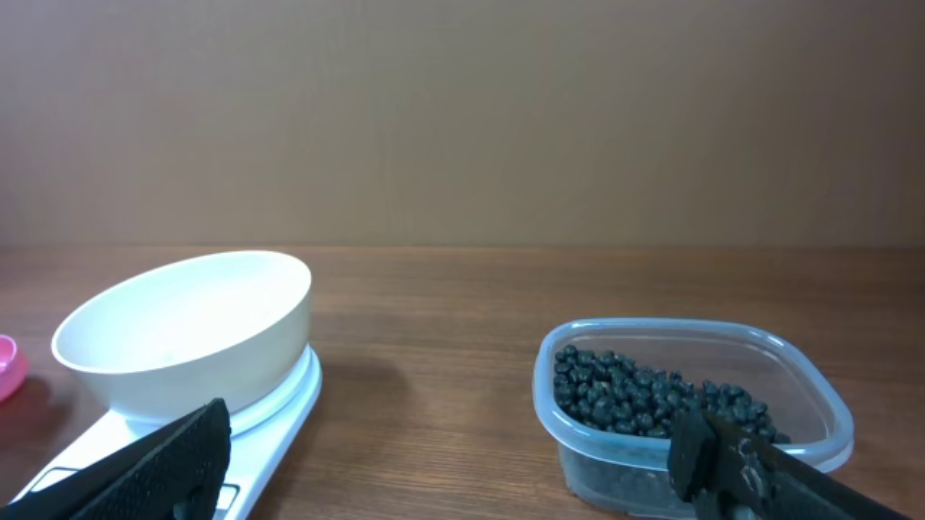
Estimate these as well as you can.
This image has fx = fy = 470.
### Along the viewing direction, how far away is the white bowl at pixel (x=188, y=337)?
about 39.0 centimetres

### Could you tell me how far to the left or right the white scale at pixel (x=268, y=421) is from the fingers?
13.4 centimetres to the left

### How far to the left or right of where the gripper is pointing is the white bowl?
22.7 centimetres to the left

### What's the forward offset of the white scale from the fingertips along the tool axis?
about 17.7 centimetres

